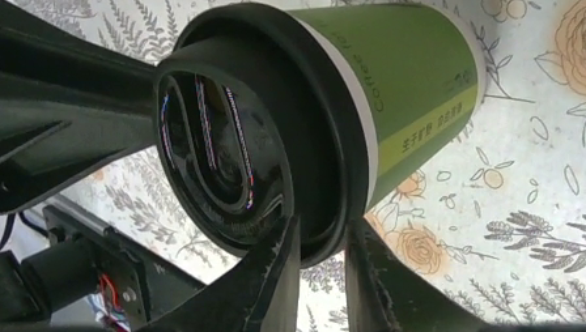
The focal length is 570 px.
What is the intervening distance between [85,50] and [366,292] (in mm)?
157

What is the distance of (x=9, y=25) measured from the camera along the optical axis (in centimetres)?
20.4

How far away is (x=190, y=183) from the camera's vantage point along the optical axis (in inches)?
7.73

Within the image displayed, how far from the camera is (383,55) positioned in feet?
0.588

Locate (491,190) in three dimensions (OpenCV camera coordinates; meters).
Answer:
(0.091, 0.011, 0.255)

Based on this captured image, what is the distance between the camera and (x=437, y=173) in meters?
0.273

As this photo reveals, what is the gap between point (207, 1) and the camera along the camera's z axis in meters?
0.351

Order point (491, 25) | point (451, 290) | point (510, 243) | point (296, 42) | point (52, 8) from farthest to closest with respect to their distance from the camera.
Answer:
point (52, 8) → point (451, 290) → point (510, 243) → point (491, 25) → point (296, 42)

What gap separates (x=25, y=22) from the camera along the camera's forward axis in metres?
0.207

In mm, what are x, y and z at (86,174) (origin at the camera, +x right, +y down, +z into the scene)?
(-80, 3, 224)

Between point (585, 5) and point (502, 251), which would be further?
point (502, 251)

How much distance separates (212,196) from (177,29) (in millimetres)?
225

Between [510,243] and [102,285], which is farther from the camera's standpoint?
[102,285]

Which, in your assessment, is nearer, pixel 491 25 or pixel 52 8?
pixel 491 25

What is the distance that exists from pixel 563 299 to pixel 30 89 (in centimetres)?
23.3

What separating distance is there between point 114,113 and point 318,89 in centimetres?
8.6

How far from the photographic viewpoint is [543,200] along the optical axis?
0.238 m

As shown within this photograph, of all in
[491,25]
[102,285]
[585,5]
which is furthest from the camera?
[102,285]

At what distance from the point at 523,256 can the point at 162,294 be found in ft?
1.207

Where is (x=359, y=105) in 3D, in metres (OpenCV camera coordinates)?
(0.019, -0.017, 0.159)

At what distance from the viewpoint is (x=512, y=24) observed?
22.2cm

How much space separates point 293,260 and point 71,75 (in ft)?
0.432

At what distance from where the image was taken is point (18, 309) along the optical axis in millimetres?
524
